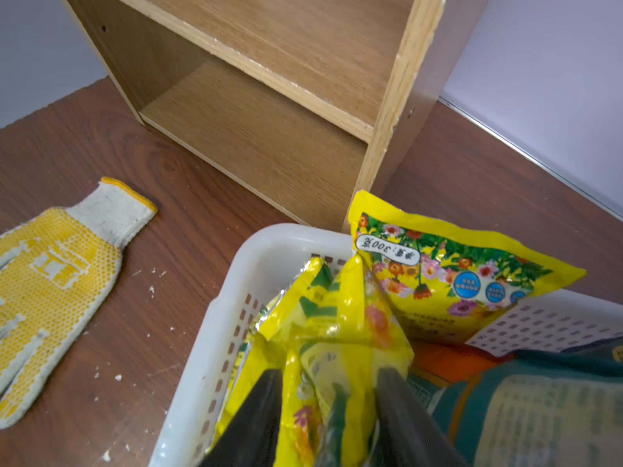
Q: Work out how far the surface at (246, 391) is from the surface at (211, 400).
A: 2.0 centimeters
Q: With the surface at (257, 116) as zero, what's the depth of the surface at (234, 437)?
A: -31.7 centimeters
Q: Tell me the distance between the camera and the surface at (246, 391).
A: 15.9 centimeters
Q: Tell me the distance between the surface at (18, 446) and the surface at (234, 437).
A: 28.9 centimeters
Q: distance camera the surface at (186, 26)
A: 18.7 centimeters
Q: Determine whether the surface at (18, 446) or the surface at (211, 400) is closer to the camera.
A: the surface at (211, 400)
